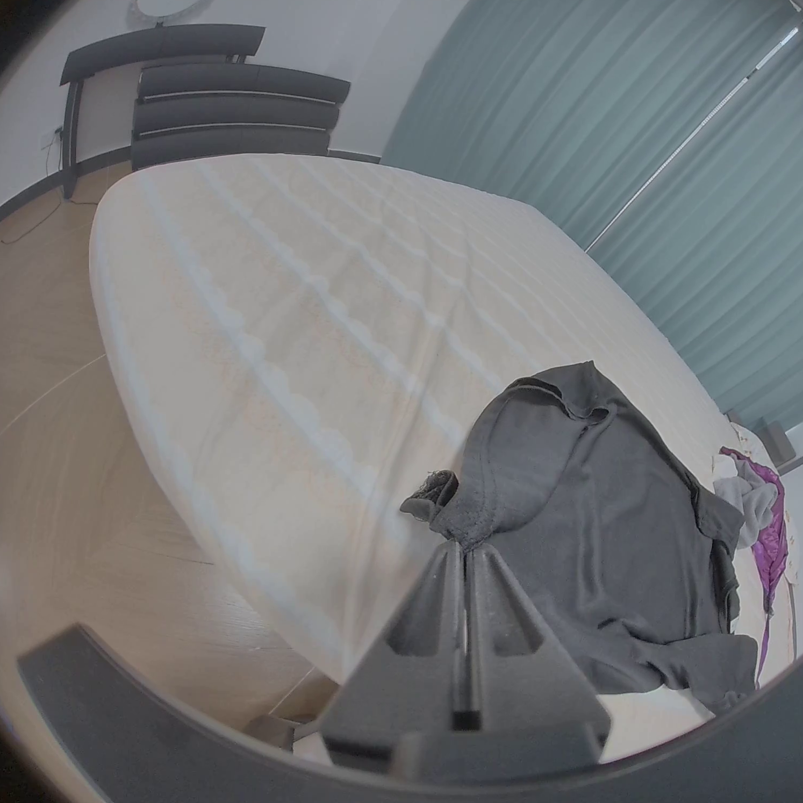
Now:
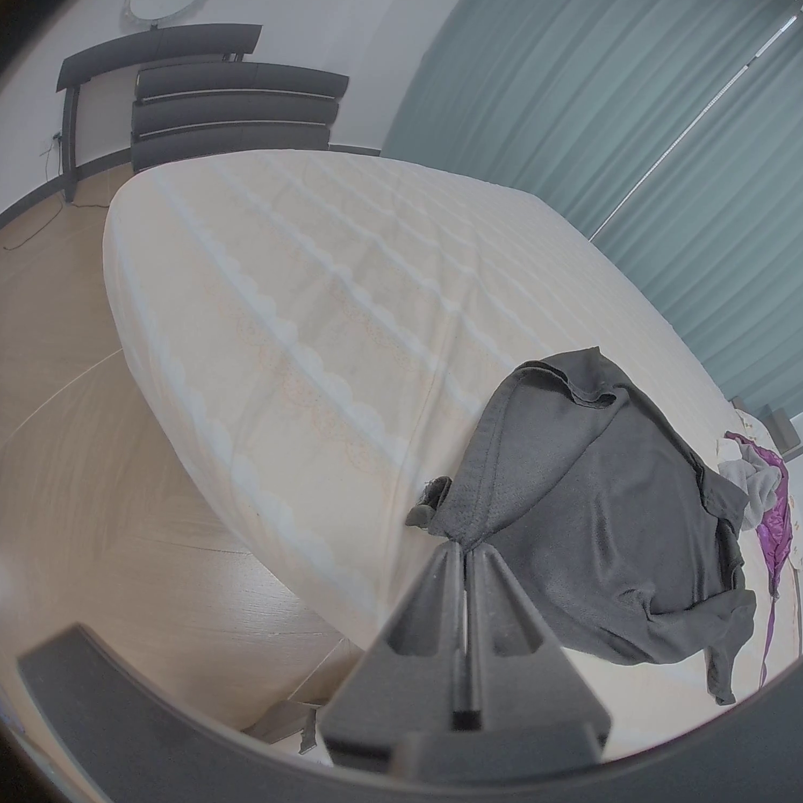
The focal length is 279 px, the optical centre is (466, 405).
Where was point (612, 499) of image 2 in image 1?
[600, 528]
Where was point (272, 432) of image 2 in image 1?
[232, 459]
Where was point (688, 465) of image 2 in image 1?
[682, 485]
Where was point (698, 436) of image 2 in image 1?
[693, 453]
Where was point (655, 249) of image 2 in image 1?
[651, 261]
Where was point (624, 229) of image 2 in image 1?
[621, 241]
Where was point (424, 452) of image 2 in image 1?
[395, 483]
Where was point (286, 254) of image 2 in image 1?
[261, 264]
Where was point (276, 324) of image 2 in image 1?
[244, 341]
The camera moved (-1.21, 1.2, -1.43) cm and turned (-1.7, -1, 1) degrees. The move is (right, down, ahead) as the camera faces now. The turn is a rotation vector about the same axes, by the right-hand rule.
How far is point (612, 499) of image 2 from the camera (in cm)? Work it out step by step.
In image 1: (600, 528)
Lens distortion: too large to triangulate
Depth ≈ 22.7 cm
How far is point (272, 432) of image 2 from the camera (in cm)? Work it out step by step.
In image 1: (232, 459)
Lens distortion: too large to triangulate
Depth ≈ 13.6 cm
